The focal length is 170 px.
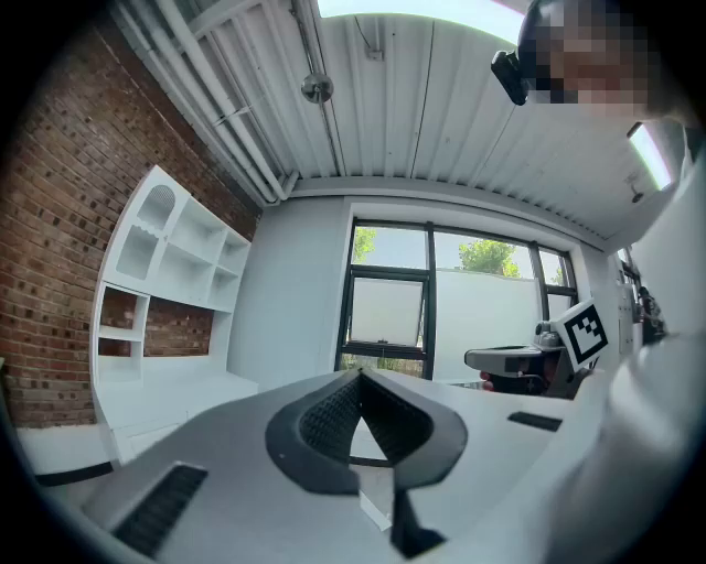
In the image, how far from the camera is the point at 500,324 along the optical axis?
1.486 m

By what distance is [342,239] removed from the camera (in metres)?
1.663

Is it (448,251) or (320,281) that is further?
(448,251)

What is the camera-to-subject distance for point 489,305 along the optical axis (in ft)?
5.122

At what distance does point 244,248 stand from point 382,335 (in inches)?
64.31

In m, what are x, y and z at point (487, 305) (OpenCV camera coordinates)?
(1.474, 0.252, 1.566)

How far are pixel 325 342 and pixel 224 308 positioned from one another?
89.7 cm

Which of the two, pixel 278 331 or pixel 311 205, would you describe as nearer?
pixel 278 331

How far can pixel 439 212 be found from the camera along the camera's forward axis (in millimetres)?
1680

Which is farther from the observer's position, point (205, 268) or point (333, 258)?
point (333, 258)

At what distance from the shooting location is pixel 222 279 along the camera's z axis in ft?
4.257

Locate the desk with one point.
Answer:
(166,396)

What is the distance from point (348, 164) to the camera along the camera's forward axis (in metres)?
1.610

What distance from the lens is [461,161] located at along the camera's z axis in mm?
1297

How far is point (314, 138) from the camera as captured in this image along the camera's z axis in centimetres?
130.5

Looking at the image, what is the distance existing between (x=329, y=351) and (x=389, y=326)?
0.713 m

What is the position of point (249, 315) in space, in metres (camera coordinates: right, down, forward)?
(-1.103, 0.341, 1.559)

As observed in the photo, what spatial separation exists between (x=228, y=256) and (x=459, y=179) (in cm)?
256.3
